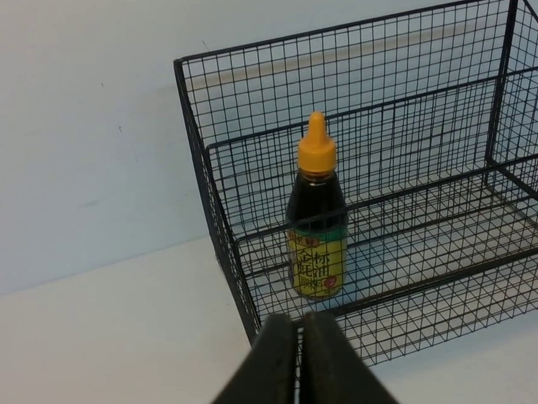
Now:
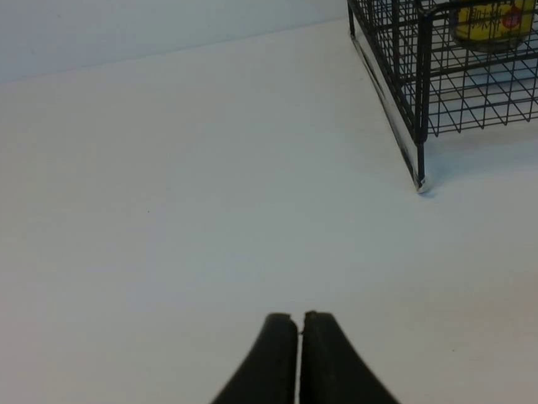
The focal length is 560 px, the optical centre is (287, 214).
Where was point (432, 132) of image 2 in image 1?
hidden
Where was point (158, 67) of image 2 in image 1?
[50, 299]
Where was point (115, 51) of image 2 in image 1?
[9, 287]
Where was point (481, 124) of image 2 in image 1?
hidden
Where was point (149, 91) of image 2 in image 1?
[46, 330]
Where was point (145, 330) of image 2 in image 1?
out of view
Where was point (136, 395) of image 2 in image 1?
out of view
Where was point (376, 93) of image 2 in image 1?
[242, 320]
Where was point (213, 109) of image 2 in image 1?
[107, 349]
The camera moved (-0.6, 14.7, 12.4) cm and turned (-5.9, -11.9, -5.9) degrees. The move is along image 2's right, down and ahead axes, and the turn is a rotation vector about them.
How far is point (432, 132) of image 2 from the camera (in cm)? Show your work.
Match in image 1: hidden, so can't triangulate
Estimated depth ≈ 39.9 cm
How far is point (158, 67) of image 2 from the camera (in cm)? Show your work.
Match in image 1: (50, 299)
Lens distortion: small
With the camera's turn undone = (50, 299) rotated by (5.9, 11.9, 5.9) degrees = (175, 220)
Disparity in y = 220 - 67 = 153 px
Pixels from centre = 220 - 214 = 6 px
Depth = (focal length * move down - pixels from centre * move ahead) / disparity = (560 * 14.7 - 6 * 12.4) / 153 = (8232 - 74.4) / 153 = 8157.6 / 153 = 53.3 cm
